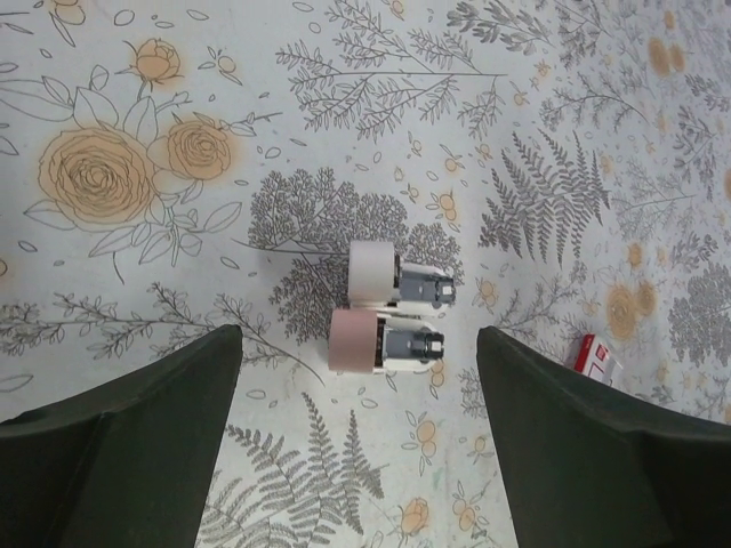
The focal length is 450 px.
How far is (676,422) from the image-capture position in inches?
2.81

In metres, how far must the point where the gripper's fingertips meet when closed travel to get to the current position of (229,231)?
0.084

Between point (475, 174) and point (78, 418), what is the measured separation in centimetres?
25.4

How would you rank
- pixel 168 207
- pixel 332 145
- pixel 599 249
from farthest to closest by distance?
1. pixel 599 249
2. pixel 332 145
3. pixel 168 207

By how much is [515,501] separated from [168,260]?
153 millimetres

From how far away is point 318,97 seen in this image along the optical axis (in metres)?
0.225

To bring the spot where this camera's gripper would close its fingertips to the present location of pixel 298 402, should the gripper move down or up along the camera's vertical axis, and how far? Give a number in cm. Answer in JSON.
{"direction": "down", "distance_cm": 3.9}

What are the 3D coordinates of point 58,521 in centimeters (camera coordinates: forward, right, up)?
(6.5, -4.6, -3.6)

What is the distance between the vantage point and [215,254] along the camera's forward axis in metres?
0.192

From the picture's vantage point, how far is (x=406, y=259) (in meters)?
0.246

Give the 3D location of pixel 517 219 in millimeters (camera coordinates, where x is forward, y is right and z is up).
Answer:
(298, 101, 40)

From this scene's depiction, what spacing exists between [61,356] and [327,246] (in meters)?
0.119

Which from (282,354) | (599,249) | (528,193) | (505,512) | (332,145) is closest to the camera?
(282,354)

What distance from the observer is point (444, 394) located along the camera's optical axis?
25.3 cm

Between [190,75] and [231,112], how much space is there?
0.022 metres

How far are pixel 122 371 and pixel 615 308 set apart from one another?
13.53 inches

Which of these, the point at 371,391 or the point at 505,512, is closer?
the point at 371,391

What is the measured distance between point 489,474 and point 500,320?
94mm

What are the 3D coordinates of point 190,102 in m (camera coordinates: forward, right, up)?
(0.192, -0.077, 0.077)

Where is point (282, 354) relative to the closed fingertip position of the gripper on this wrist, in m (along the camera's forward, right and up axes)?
(0.055, -0.035, -0.016)

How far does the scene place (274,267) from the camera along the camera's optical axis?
0.676 ft

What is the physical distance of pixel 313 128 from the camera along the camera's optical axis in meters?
0.223

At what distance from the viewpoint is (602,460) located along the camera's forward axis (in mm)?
72

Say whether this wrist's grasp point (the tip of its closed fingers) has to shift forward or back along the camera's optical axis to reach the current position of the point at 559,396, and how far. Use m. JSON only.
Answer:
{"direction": "back", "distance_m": 0.061}

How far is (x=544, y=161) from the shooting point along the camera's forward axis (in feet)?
1.046

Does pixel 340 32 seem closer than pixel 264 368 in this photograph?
No

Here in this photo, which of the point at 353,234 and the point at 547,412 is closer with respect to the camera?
the point at 547,412
